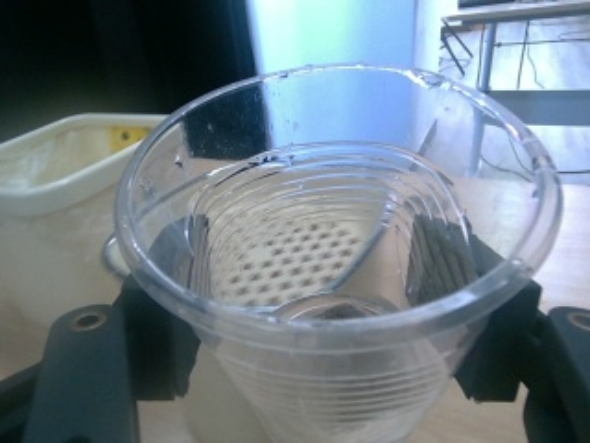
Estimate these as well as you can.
<question>Tell me the distance from the camera to the open tub at column 39, row 207. [m] Just the number.</question>
<answer>0.251</answer>
<question>Need depth of the point at column 45, row 91 from the camera. [m] Just the number.</question>
<answer>1.212</answer>
<question>depth of the point at column 364, row 52
[m] Just the number.</question>
<answer>1.746</answer>
<question>How far does the camera sit from the point at column 159, row 344, in m? Just the number.</question>
<answer>0.074</answer>
